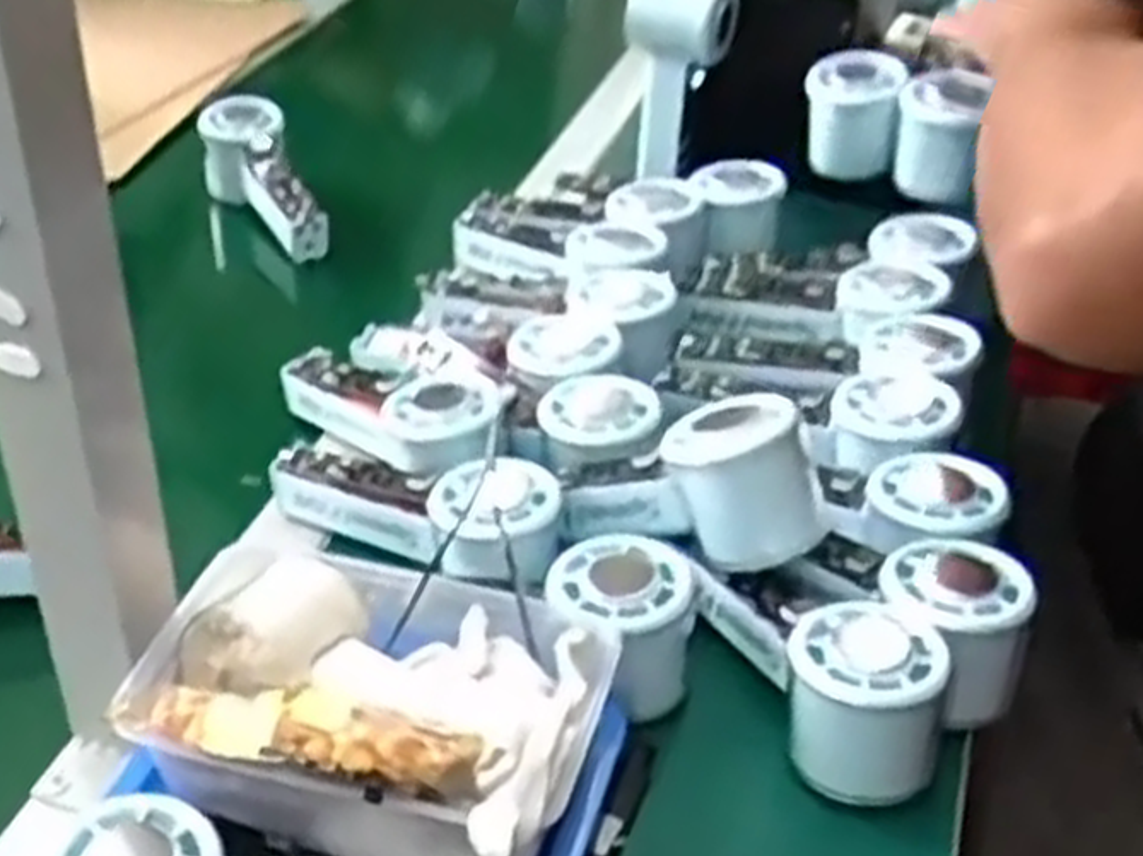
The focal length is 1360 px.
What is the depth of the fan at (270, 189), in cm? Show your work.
Opposite edges: (225, 96), (298, 263)
Actual size ≈ 12.6 cm
Size in the image = sqrt((298 - 225)^2 + (263 - 96)^2) = 182 px
Depth = focal length * actual size / size in the image = 1360 * 12.6 / 182 = 94.2 cm
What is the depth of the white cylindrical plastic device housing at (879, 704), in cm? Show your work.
Opposite edges: (869, 601), (869, 807)
Actual size ≈ 8.0 cm
Size in the image = 807 - 601 = 206 px
Depth = focal length * actual size / size in the image = 1360 * 8.0 / 206 = 52.8 cm
